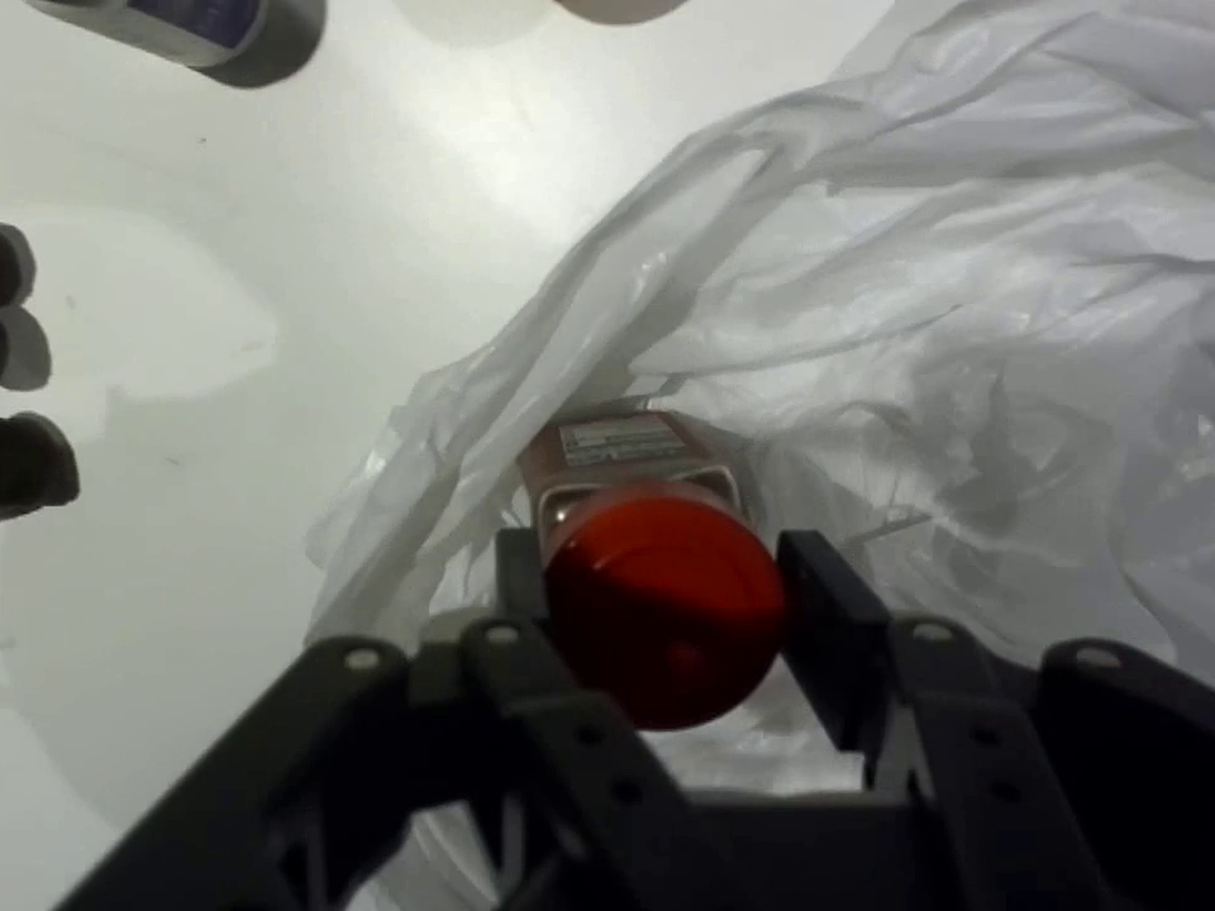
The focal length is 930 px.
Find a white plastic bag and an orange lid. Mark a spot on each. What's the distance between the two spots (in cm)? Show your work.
White plastic bag: at (942, 273), depth ~ 24.5 cm
Orange lid: at (661, 567), depth ~ 15.7 cm
Offset in the image plane ~ 11.2 cm
Depth offset = 24.5 - 15.7 = 8.8 cm
Total distance = sqrt(offset in the image plane**2 + depth offset**2) = sqrt(11.2**2 + 8.8**2) = 14.2 cm
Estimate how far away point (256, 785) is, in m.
0.10
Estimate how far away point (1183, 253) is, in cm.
23.1
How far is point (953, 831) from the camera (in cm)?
8.2
